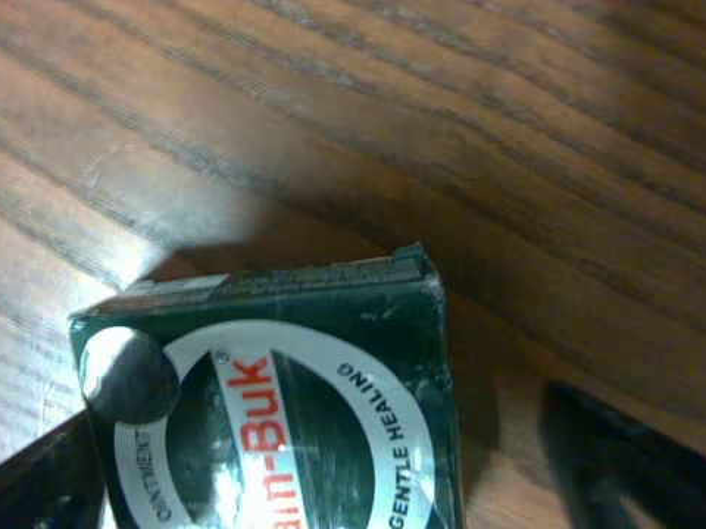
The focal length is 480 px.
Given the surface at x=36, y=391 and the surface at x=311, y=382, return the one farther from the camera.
the surface at x=36, y=391
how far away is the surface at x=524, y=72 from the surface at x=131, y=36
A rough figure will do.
3 in
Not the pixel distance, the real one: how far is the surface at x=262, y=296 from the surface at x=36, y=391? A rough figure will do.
3 in
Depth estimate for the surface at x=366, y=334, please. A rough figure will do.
3 in
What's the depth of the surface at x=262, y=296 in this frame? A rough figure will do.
3 in
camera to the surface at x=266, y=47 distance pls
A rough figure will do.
3 in
